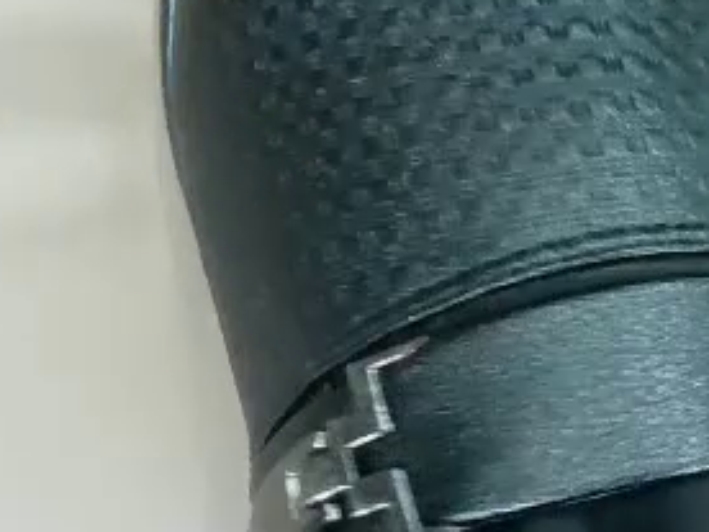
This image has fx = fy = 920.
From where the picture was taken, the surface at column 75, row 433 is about 169mm away.
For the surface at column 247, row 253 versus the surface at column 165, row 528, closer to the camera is the surface at column 247, row 253.
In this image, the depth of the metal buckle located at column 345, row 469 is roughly 105mm.
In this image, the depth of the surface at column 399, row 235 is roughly 111mm.
